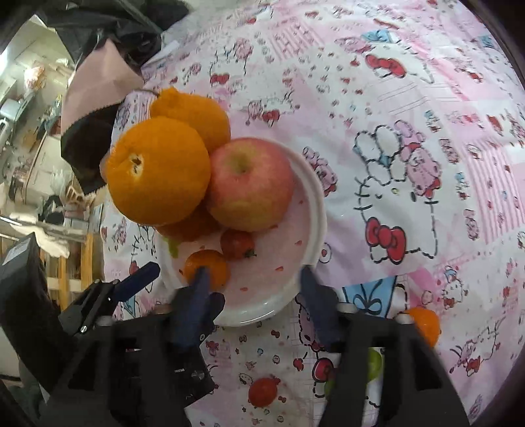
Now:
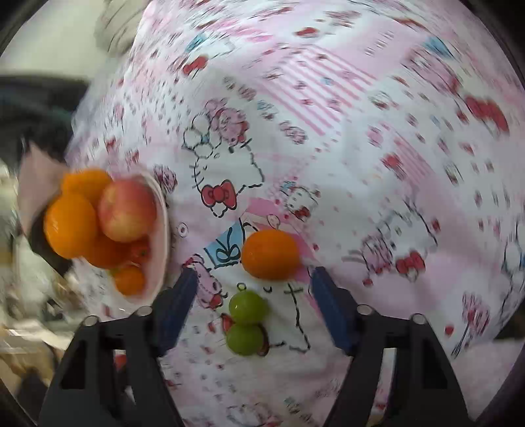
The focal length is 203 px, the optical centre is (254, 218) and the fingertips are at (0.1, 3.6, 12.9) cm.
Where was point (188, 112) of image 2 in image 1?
[367, 112]
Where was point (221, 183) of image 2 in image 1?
[392, 227]
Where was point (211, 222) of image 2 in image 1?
[365, 264]
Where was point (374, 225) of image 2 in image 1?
[478, 333]
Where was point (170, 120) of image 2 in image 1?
[337, 103]
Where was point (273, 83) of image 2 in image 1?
[475, 163]
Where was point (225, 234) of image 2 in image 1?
[373, 283]
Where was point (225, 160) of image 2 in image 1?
[404, 204]
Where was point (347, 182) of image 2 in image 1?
[483, 294]
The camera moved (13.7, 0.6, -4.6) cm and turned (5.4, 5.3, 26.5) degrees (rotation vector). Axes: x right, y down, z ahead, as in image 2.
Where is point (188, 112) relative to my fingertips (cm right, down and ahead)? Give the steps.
Match in image 1: (367, 112)
Lens distortion: too large to triangulate
Depth by eye: about 23.7 cm
Right of the camera: about -9.0 cm
Down from the camera: about -14.3 cm
Offset = (right, down, depth) - fingertips = (-9.0, -14.3, 23.7) - (0.1, 3.6, 12.9) = (-9.1, -17.9, 10.8) cm
Between the fingers? no
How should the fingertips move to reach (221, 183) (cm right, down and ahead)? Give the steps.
Match in image 1: (392, 227)
Lens distortion: too large to triangulate
Depth by eye: about 20.5 cm
Right of the camera = (x - centre x) * depth / focal length = (221 - 254) * 20.5 / 203 = -3.3 cm
Down from the camera = (y - centre y) * depth / focal length = (183 - 218) * 20.5 / 203 = -3.5 cm
Offset = (right, down, depth) - fingertips = (-3.3, -3.5, 20.5) - (0.1, 3.6, 12.9) = (-3.4, -7.1, 7.6) cm
Between the fingers? no
